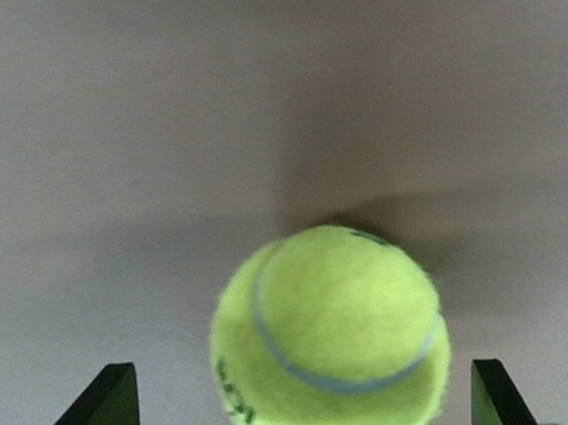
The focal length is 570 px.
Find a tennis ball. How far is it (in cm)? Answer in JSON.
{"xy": [328, 349], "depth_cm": 14.0}
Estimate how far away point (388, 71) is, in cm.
15.1
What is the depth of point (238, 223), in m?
0.183
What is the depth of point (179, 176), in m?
0.176
